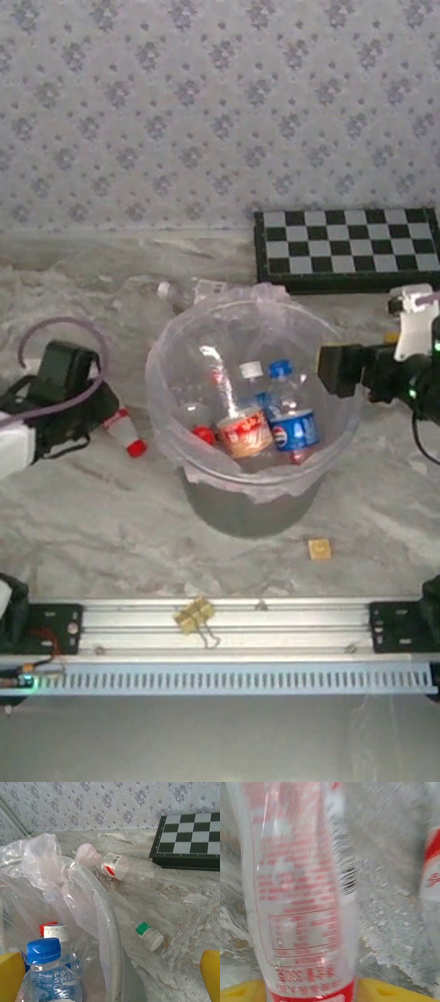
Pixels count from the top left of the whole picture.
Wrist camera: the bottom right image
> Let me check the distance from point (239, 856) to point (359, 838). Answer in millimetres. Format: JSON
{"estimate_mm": 82}
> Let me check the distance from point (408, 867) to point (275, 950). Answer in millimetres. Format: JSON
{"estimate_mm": 142}
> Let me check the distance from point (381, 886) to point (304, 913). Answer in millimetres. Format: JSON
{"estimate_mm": 112}
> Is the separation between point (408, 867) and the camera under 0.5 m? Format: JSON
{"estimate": true}
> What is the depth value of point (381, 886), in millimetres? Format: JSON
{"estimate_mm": 193}
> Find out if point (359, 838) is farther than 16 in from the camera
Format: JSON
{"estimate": false}
